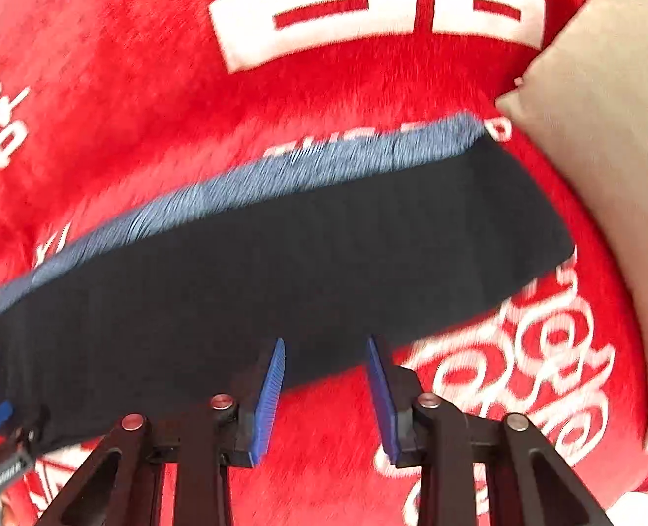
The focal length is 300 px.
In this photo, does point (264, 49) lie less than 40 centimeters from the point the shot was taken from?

yep

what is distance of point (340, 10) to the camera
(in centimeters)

17.4 centimeters

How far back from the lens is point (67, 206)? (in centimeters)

25.9 centimeters

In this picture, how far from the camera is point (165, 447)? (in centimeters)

6.2 centimeters

